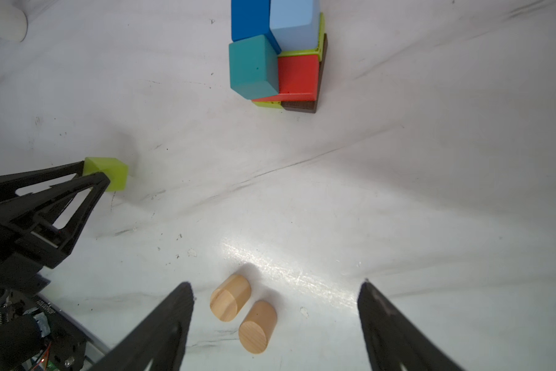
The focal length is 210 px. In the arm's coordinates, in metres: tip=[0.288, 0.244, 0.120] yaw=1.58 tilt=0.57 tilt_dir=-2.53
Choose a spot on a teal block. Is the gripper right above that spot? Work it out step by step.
Teal block: at (253, 56)
Going straight down, the gripper lands at: (311, 231)
Offset right in the image ≈ -0.030 m
Offset up in the image ≈ 0.128 m
Image right, in the arm's axes = (cos(yaw), sin(yaw)) = (cos(1.58), sin(1.58)) = (-0.009, 1.000)
Image up, in the arm's axes = (-sin(yaw), cos(yaw)) = (-1.000, -0.009)
Move = offset right × image right + offset up × image up = -0.030 × (-0.009, 1.000) + 0.128 × (-1.000, -0.009) = (-0.128, -0.031) m
New position = tip + move = (0.288, 0.244) + (-0.128, -0.031) = (0.160, 0.213) m
Distance to move = √((-0.128)² + (-0.031)²) = 0.132 m
Lined up (within 0.02 m)? 0.132 ≥ 0.02, so no
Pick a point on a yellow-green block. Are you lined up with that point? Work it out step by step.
Yellow-green block: at (109, 165)
Going straight down, the gripper lands at: (311, 231)
Offset right in the image ≈ -0.222 m
Offset up in the image ≈ 0.061 m
Image right, in the arm's axes = (cos(yaw), sin(yaw)) = (cos(1.58), sin(1.58)) = (-0.009, 1.000)
Image up, in the arm's axes = (-sin(yaw), cos(yaw)) = (-1.000, -0.009)
Move = offset right × image right + offset up × image up = -0.222 × (-0.009, 1.000) + 0.061 × (-1.000, -0.009) = (-0.059, -0.223) m
New position = tip + move = (0.288, 0.244) + (-0.059, -0.223) = (0.229, 0.021) m
Distance to move = √((-0.059)² + (-0.223)²) = 0.231 m
Lined up (within 0.02 m)? 0.231 ≥ 0.02, so no
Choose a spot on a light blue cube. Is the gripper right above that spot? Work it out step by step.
Light blue cube: at (294, 16)
Going straight down, the gripper lands at: (311, 231)
Offset right in the image ≈ 0.000 m
Offset up in the image ≈ 0.147 m
Image right, in the arm's axes = (cos(yaw), sin(yaw)) = (cos(1.58), sin(1.58)) = (-0.009, 1.000)
Image up, in the arm's axes = (-sin(yaw), cos(yaw)) = (-1.000, -0.009)
Move = offset right × image right + offset up × image up = 0.000 × (-0.009, 1.000) + 0.147 × (-1.000, -0.009) = (-0.147, -0.001) m
New position = tip + move = (0.288, 0.244) + (-0.147, -0.001) = (0.141, 0.243) m
Distance to move = √((-0.147)² + (-0.001)²) = 0.147 m
Lined up (within 0.02 m)? 0.147 ≥ 0.02, so no
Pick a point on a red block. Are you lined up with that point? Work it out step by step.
Red block: at (296, 68)
Going straight down, the gripper lands at: (311, 231)
Offset right in the image ≈ -0.006 m
Offset up in the image ≈ 0.129 m
Image right, in the arm's axes = (cos(yaw), sin(yaw)) = (cos(1.58), sin(1.58)) = (-0.009, 1.000)
Image up, in the arm's axes = (-sin(yaw), cos(yaw)) = (-1.000, -0.009)
Move = offset right × image right + offset up × image up = -0.006 × (-0.009, 1.000) + 0.129 × (-1.000, -0.009) = (-0.129, -0.007) m
New position = tip + move = (0.288, 0.244) + (-0.129, -0.007) = (0.159, 0.237) m
Distance to move = √((-0.129)² + (-0.007)²) = 0.129 m
Lined up (within 0.02 m)? 0.129 ≥ 0.02, so no
